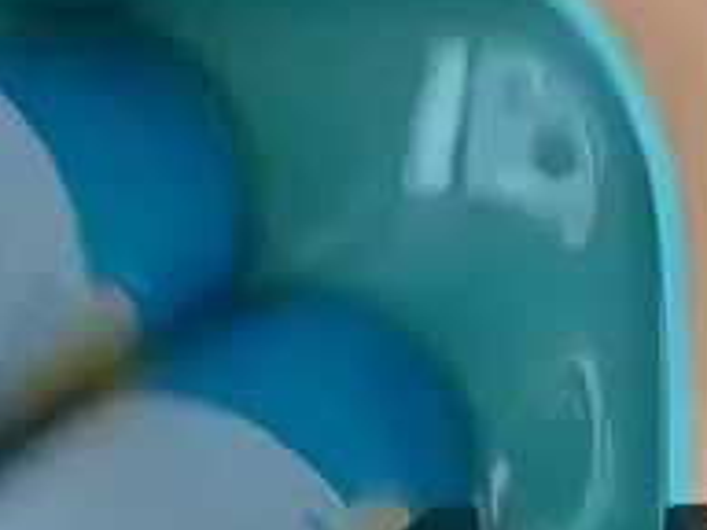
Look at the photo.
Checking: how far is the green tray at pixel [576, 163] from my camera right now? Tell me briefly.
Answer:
It's about 20.9 cm away.
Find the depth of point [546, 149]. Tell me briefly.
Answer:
Somewhere near 21.0 cm.
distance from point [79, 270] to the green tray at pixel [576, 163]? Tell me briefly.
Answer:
Close to 8.7 cm.
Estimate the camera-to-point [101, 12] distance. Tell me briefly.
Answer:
Around 22.0 cm.
